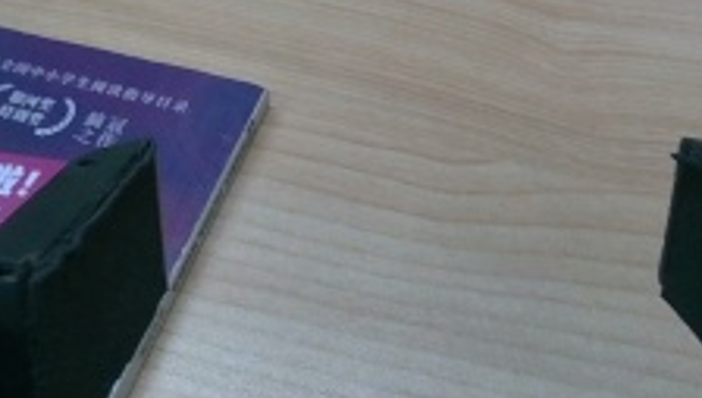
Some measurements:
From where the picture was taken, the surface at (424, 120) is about 0.197 m away.
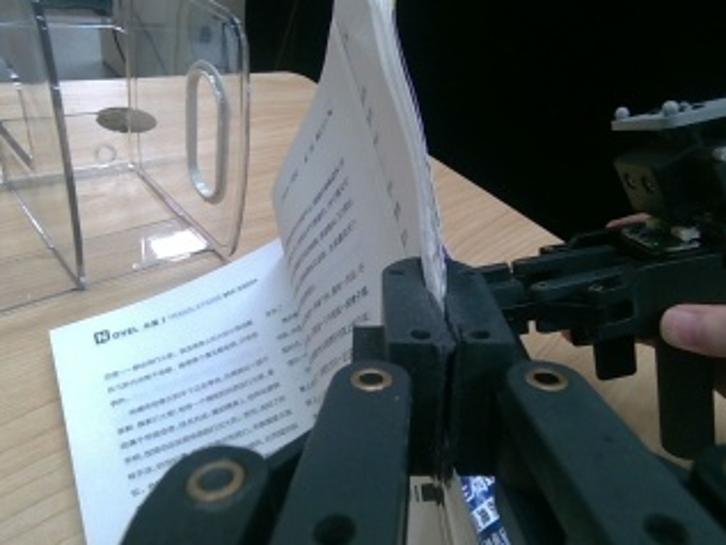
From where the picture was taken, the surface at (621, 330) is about 0.192 m away.
